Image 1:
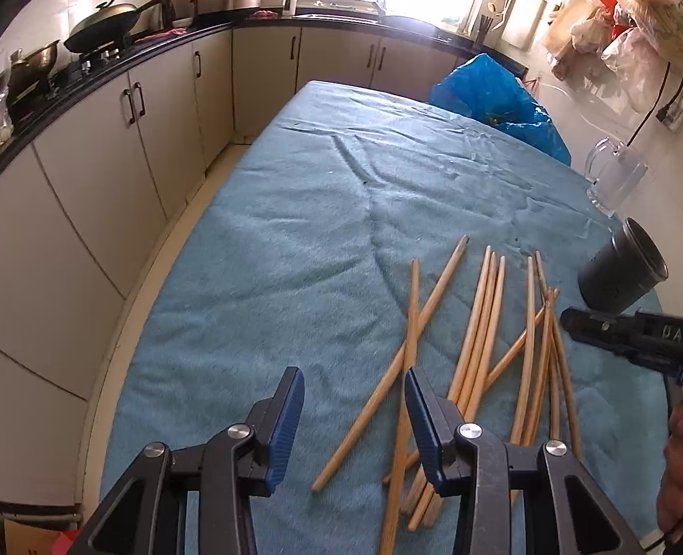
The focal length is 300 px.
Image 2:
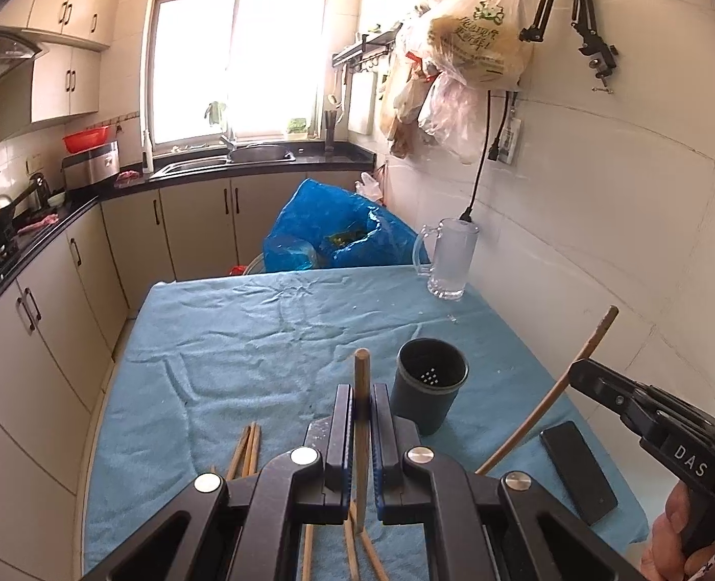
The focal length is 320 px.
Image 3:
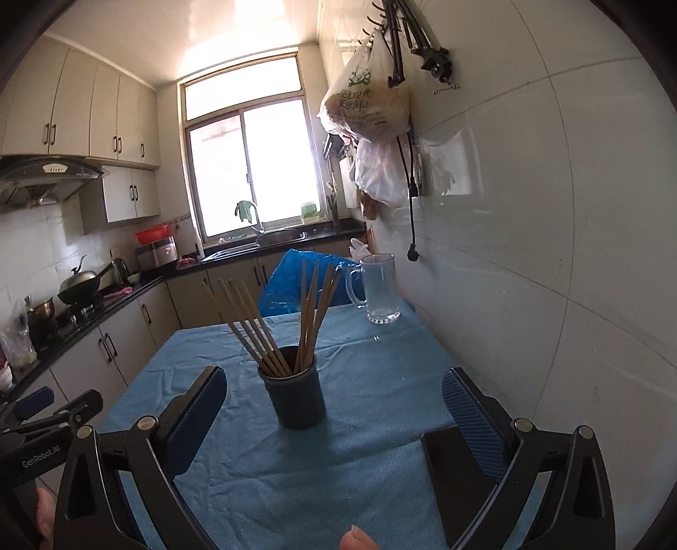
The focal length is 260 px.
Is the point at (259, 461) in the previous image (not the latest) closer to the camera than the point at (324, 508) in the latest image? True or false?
False
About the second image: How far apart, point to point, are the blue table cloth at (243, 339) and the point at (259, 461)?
21.9cm
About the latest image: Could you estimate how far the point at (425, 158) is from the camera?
58.2cm
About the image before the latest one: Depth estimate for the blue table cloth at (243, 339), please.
47.6cm
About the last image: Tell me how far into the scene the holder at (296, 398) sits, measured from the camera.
31.3cm
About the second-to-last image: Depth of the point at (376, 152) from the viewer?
146.4cm
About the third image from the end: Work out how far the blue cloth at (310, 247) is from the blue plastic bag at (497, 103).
80.0cm
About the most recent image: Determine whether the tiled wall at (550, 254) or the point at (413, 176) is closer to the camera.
The tiled wall at (550, 254)
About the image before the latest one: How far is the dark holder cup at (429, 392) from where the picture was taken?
30.4cm
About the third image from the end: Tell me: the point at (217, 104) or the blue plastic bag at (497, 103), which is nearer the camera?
The blue plastic bag at (497, 103)
